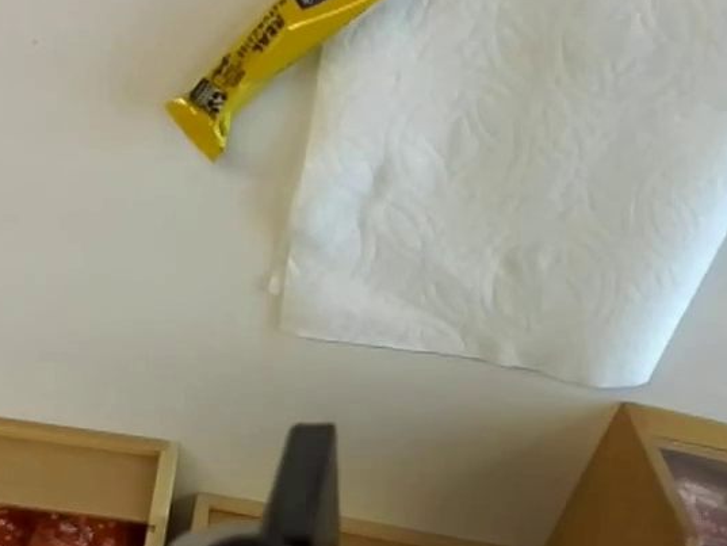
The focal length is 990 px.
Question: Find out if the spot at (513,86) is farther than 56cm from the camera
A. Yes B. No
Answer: B.

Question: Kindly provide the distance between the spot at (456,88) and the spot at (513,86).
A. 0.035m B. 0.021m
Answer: B.

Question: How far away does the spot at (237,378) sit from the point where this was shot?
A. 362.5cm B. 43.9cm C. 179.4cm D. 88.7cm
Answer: B.

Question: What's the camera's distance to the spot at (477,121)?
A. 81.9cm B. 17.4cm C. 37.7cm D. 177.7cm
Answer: C.

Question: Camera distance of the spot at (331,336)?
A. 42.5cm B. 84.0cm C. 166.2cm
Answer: A.

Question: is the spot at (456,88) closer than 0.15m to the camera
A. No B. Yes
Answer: A.

